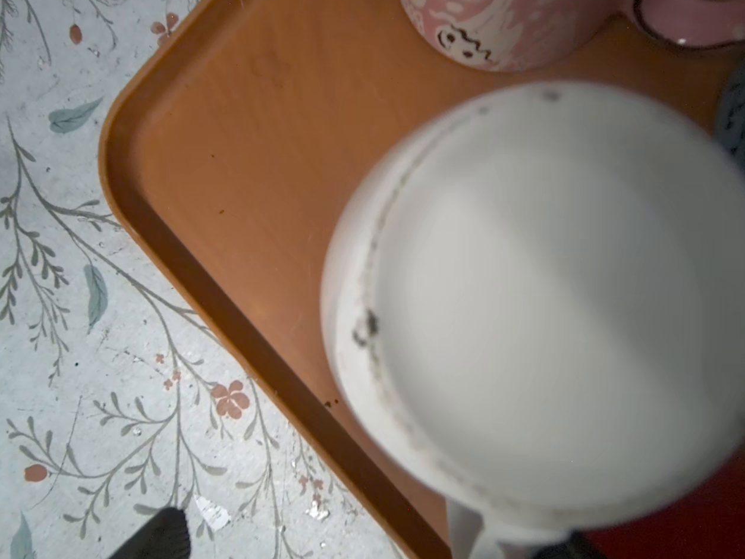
Operator: To get to the white mug @ 552,294 in this view, which way must the orange tray @ 294,78 slide, left or right?
Robot: Right.
Operator: To bring the pink ghost mug @ 504,11 to the orange tray @ 294,78, is the motion to the right or to the left in the image?
Robot: Left.
Operator: Seen from the camera, does the orange tray @ 294,78 have to move closer or farther to get over to the white mug @ 552,294?
Robot: Closer.
